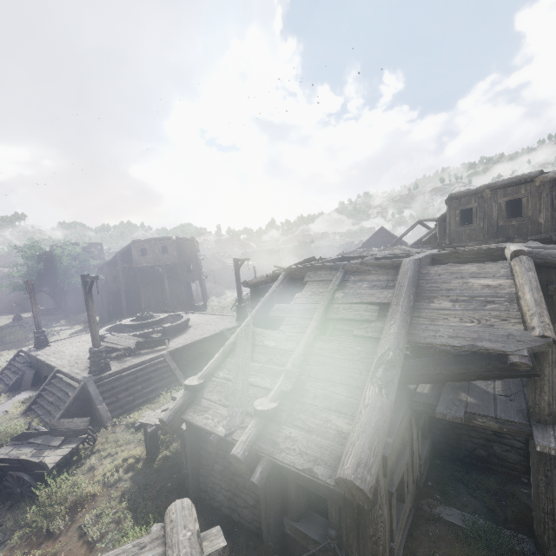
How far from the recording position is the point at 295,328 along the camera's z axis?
7977 mm

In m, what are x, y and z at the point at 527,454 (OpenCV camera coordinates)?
(6.40, 4.53, 7.12)

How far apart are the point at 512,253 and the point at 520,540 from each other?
6.14 m

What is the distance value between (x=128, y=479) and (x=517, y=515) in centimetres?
1022

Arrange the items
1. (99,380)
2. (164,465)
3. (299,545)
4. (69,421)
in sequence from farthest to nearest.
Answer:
(99,380), (69,421), (164,465), (299,545)

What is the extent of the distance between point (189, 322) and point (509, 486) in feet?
66.7

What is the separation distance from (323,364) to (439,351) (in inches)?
95.4

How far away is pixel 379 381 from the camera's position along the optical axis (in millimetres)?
5281

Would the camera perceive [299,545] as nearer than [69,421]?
Yes

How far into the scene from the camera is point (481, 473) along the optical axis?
24.5 feet

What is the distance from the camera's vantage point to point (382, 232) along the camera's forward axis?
44438 mm

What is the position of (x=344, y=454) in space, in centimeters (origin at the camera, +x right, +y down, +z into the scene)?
(106, 282, 443)

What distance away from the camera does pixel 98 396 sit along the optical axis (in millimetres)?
12102

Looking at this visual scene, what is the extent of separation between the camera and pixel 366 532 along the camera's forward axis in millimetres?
4785

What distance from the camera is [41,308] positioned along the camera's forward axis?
43438mm

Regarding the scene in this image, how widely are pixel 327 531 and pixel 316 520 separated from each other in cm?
29

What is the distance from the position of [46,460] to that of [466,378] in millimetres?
12253

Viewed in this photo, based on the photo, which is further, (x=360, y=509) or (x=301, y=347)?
(x=301, y=347)

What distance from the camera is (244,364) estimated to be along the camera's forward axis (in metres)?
7.37

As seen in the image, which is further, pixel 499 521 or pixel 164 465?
pixel 164 465

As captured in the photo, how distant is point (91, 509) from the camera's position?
7594 millimetres

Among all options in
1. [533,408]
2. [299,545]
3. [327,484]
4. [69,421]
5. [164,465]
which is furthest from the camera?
[69,421]

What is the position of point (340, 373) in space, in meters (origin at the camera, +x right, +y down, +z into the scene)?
(1.36, 2.08, 6.07)
